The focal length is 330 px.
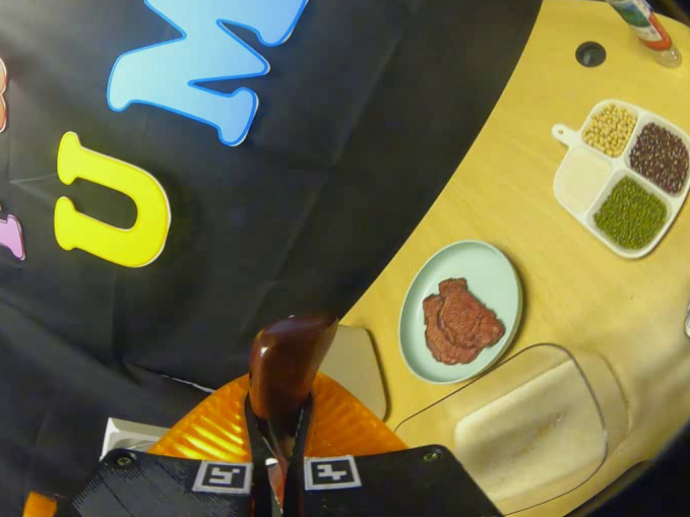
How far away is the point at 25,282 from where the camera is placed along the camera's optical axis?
1.873 feet

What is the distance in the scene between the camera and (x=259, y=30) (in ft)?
1.25

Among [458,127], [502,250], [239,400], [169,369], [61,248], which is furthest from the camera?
[169,369]

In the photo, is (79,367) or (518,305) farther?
(79,367)

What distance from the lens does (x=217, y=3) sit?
336 mm

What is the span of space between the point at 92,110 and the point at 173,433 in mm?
650

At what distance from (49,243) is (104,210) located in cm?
23.9

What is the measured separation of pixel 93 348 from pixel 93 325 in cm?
9.0

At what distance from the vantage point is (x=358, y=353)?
507mm

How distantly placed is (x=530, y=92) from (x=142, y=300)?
0.93 meters

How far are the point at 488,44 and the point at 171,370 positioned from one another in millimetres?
1131

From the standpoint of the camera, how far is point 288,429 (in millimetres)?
106

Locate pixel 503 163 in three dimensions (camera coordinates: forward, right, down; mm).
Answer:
(427, 243, -150)

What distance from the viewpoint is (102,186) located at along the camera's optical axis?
51.6 cm

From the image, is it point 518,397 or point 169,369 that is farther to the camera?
point 169,369

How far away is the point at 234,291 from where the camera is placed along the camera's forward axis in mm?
692

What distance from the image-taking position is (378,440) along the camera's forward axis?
0.09 metres

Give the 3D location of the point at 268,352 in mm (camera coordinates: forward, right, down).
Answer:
(92, -22, 32)

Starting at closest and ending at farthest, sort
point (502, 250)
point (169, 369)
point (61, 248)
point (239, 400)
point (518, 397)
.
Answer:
point (239, 400), point (518, 397), point (502, 250), point (61, 248), point (169, 369)

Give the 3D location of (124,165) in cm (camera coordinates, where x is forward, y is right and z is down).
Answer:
(49.5, -41.4, -20.1)

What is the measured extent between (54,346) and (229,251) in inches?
26.05

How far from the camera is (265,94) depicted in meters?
0.45

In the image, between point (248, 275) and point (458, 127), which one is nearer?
point (458, 127)
